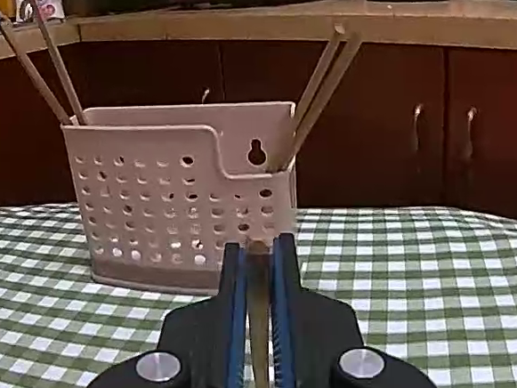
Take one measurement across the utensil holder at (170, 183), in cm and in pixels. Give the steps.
True size ≈ 15.6 cm
Opposite edges: (178, 106), (183, 290)
Size in the image = √((183 − 178)² + (290 − 106)²) = 184 px
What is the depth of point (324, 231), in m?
0.53
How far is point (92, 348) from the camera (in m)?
0.37
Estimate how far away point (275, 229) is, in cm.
41.5
